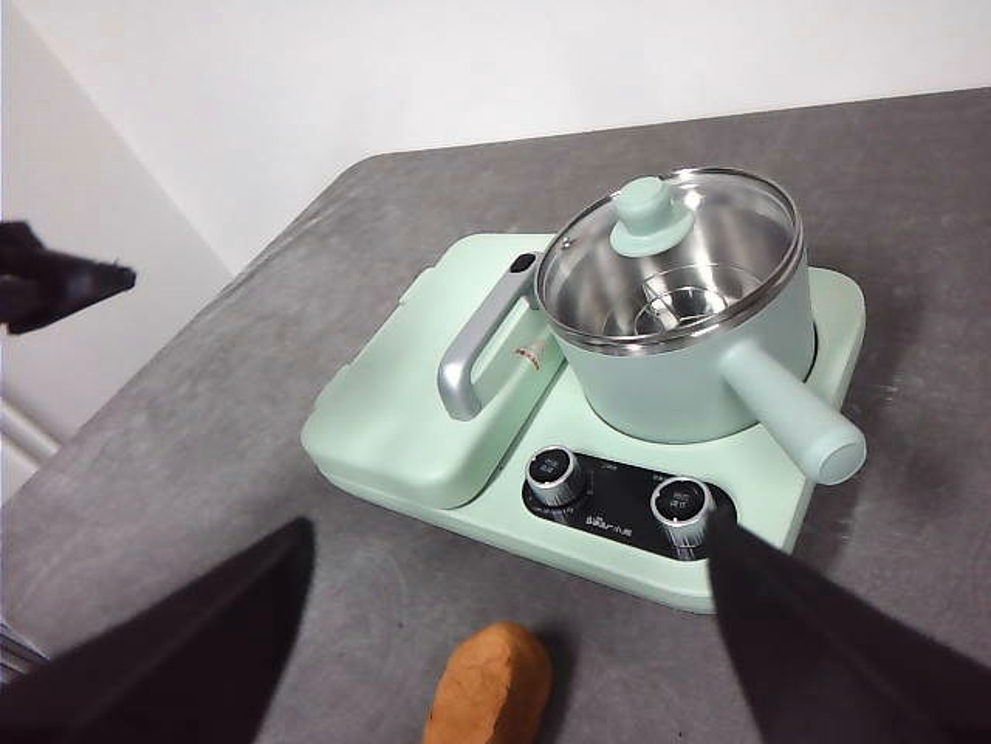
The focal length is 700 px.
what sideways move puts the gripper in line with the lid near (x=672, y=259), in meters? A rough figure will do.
right by 0.10m

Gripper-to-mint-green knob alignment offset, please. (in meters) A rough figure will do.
right by 0.08m; up by 0.01m

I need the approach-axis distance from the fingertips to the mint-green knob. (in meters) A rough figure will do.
0.28m

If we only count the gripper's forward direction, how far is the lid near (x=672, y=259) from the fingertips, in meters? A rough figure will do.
0.31m

